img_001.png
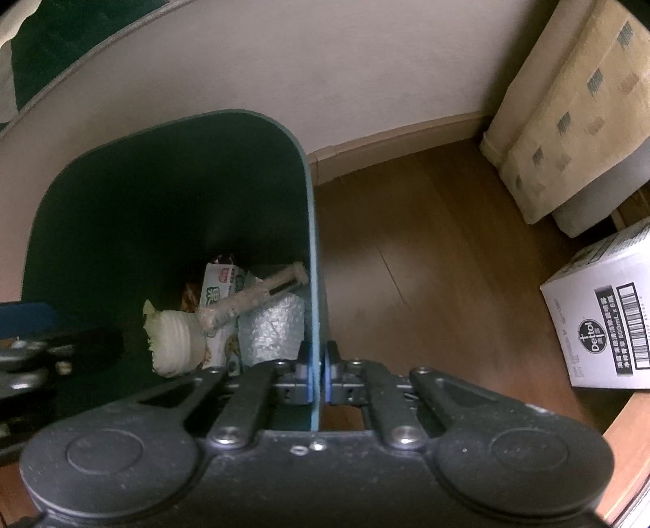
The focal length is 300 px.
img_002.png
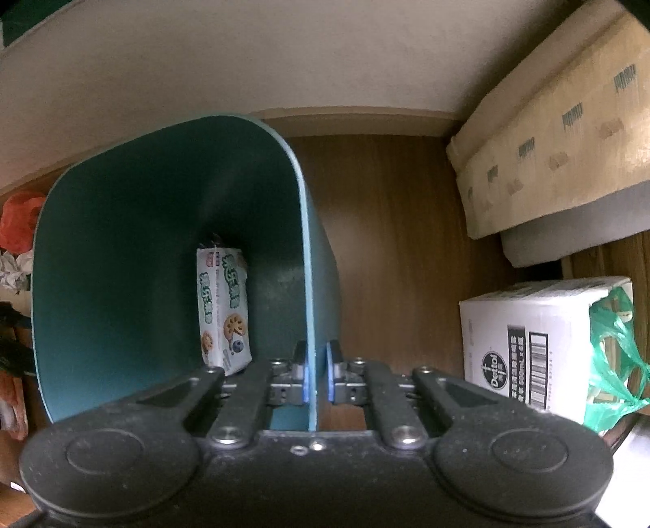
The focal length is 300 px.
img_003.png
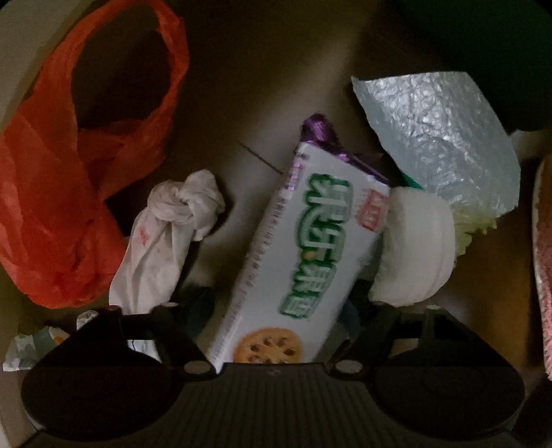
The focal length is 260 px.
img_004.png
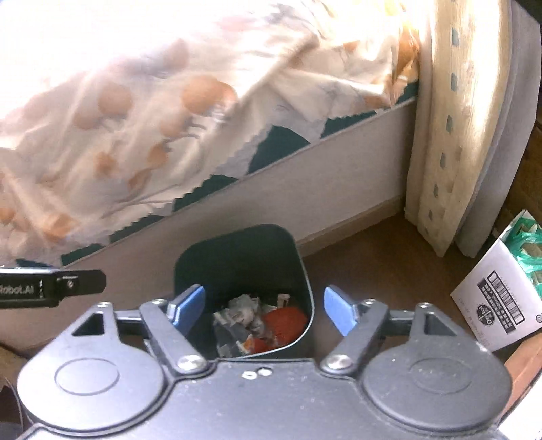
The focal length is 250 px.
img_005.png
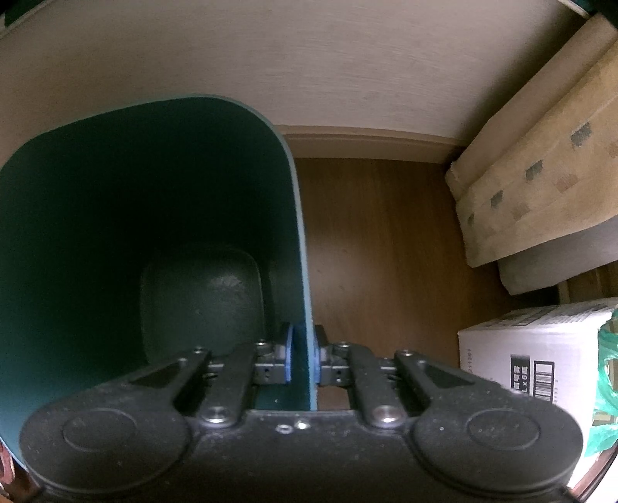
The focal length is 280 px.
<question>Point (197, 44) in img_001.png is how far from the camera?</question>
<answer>Point (197, 44) in img_001.png is at a depth of 18.1 centimetres.</answer>
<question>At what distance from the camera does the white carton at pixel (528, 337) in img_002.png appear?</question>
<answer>The picture puts the white carton at pixel (528, 337) in img_002.png at a depth of 33.2 centimetres.</answer>
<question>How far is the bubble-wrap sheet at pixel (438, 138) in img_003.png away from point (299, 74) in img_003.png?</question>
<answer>Between the bubble-wrap sheet at pixel (438, 138) in img_003.png and point (299, 74) in img_003.png, the distance is 11.6 centimetres.</answer>
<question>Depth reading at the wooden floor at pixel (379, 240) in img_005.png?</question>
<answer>The camera's distance to the wooden floor at pixel (379, 240) in img_005.png comes out to 46.4 centimetres.</answer>
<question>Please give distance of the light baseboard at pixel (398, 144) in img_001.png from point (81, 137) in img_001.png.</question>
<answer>The segment joining the light baseboard at pixel (398, 144) in img_001.png and point (81, 137) in img_001.png has a length of 44.0 centimetres.</answer>
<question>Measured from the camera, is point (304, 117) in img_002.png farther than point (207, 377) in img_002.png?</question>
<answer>Yes.</answer>
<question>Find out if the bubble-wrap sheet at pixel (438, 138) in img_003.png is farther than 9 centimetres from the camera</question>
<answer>Yes.</answer>
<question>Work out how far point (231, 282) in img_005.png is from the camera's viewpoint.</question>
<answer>Point (231, 282) in img_005.png lies at roughly 31.1 centimetres from the camera.</answer>
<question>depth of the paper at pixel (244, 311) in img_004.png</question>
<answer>Looking through the camera, the paper at pixel (244, 311) in img_004.png is about 53.1 centimetres away.</answer>
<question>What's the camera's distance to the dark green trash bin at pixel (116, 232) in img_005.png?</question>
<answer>The distance between the lens and the dark green trash bin at pixel (116, 232) in img_005.png is 22.7 centimetres.</answer>
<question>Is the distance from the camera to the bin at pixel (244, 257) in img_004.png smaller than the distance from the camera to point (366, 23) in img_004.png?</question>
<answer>No.</answer>
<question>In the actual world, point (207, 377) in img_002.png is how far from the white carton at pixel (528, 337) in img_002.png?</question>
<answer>The direct distance between point (207, 377) in img_002.png and the white carton at pixel (528, 337) in img_002.png works out to 42.7 centimetres.</answer>
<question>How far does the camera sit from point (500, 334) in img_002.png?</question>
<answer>The z-distance from the camera to point (500, 334) in img_002.png is 39.4 centimetres.</answer>
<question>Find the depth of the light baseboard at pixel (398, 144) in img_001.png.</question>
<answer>The estimated depth of the light baseboard at pixel (398, 144) in img_001.png from the camera is 44.1 centimetres.</answer>
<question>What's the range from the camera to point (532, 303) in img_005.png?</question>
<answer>Point (532, 303) in img_005.png has a depth from the camera of 47.0 centimetres.</answer>
